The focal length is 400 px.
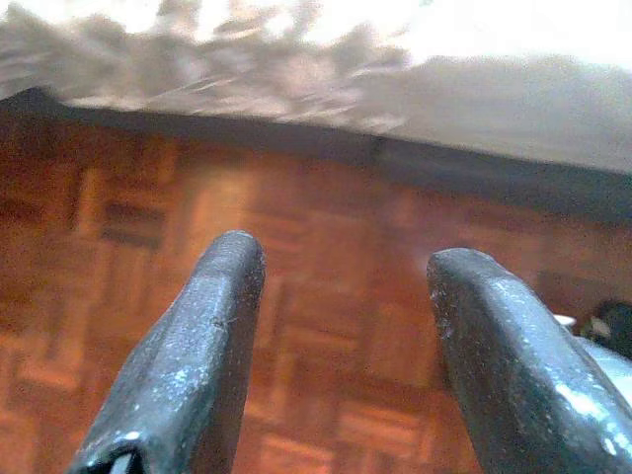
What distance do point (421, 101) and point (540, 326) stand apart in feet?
0.882

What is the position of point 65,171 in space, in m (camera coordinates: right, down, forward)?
(-0.543, -0.139, 0.842)

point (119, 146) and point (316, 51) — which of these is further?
point (119, 146)

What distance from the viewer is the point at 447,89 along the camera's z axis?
28.0 cm

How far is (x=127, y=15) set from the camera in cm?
27.4

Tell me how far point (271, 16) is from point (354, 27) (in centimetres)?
5.5

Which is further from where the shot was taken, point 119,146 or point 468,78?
point 119,146

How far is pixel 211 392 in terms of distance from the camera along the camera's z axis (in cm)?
5.6

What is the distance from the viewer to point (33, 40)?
0.312 meters

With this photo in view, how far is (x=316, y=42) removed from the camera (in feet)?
0.862

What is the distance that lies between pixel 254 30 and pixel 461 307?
25.1 cm

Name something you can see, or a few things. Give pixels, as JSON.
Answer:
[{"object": "brown wood floor", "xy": [326, 286]}]

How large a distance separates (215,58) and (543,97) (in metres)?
0.235

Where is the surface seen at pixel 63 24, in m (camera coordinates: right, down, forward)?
(-0.190, -0.157, 0.292)

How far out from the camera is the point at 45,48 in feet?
1.049

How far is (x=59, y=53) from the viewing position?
32.5cm

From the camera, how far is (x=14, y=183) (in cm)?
85.4
